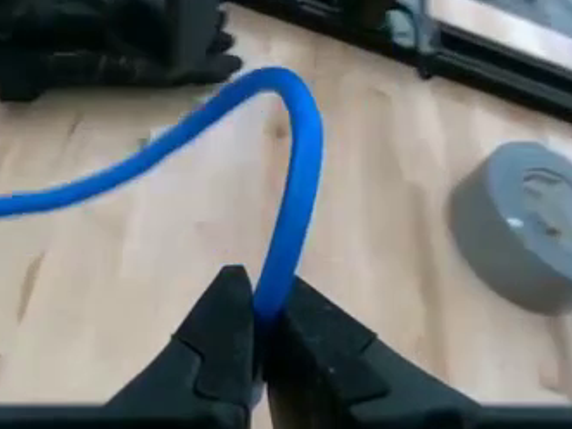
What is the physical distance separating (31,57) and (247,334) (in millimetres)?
343

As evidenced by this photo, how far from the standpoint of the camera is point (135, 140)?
0.40 metres

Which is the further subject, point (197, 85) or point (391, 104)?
point (391, 104)

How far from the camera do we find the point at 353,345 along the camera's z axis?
0.07 metres

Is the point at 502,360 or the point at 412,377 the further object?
the point at 502,360

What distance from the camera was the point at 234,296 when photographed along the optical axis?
0.09 metres

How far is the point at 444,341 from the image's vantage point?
0.41 meters

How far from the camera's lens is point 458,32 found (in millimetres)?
632

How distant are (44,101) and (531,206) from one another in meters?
0.38

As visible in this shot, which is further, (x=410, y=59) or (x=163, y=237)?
(x=410, y=59)

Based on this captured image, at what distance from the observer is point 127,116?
40.5cm

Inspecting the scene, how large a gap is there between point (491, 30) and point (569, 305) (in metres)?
0.37

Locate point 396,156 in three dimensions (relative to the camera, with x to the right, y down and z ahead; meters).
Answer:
(0.093, -0.051, 0.505)

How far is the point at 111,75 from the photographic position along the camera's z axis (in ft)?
1.26

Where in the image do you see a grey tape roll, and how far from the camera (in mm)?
[543,227], 454 mm

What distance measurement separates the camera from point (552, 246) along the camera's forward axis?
43.9 centimetres

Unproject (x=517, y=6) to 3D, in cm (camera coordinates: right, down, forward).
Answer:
(103.2, -94.6, 267.6)

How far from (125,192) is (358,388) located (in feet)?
1.08

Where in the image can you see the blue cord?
(277, 286)
